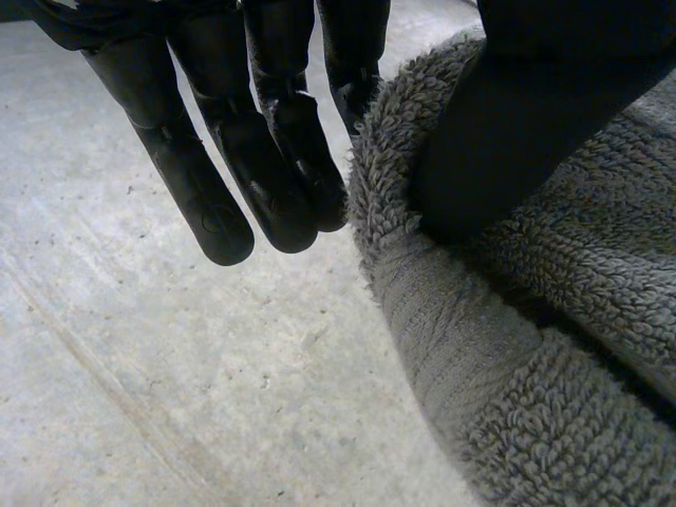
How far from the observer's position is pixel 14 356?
2.076ft

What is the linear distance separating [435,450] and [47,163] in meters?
0.974

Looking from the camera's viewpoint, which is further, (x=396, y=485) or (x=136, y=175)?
(x=136, y=175)

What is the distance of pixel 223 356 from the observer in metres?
0.727

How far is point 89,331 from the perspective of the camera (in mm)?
687

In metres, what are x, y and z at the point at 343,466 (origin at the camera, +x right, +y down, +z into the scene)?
(0.008, 0.341, 0.671)

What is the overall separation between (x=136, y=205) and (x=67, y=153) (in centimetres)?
21.1

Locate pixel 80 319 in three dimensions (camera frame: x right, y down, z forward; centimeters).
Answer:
(-43.6, 10.6, 69.5)

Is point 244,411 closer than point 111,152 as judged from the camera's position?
Yes

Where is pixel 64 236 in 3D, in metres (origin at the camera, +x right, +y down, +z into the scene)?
(-0.522, -0.040, 0.783)

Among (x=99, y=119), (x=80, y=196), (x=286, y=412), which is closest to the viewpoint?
(x=286, y=412)

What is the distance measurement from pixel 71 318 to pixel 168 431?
0.259m

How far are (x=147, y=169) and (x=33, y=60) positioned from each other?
477 mm

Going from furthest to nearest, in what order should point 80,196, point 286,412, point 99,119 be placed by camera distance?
point 99,119 > point 80,196 > point 286,412

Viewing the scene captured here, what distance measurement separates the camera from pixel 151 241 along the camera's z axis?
82.8 centimetres

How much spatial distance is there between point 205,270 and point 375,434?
0.445m

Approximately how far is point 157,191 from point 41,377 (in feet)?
1.435

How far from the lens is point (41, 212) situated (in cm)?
80.1

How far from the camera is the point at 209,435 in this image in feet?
2.106

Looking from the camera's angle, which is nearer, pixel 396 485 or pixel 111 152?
pixel 396 485

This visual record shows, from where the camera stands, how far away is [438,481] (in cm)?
70.0

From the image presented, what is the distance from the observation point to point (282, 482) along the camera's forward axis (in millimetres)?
632

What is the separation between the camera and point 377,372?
31.29 inches
